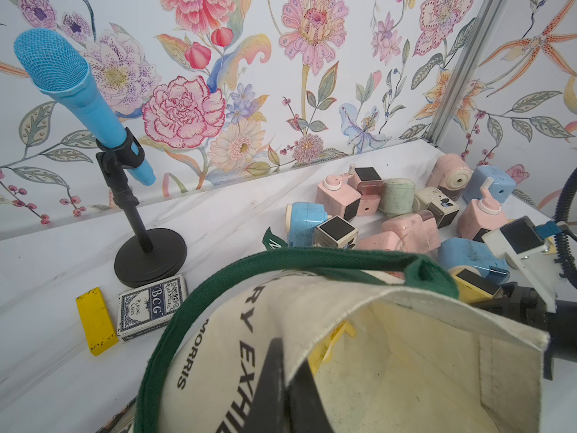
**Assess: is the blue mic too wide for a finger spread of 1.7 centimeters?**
Yes.

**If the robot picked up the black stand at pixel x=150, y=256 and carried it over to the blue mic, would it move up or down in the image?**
Up.

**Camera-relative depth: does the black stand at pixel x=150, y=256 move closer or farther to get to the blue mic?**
Closer.

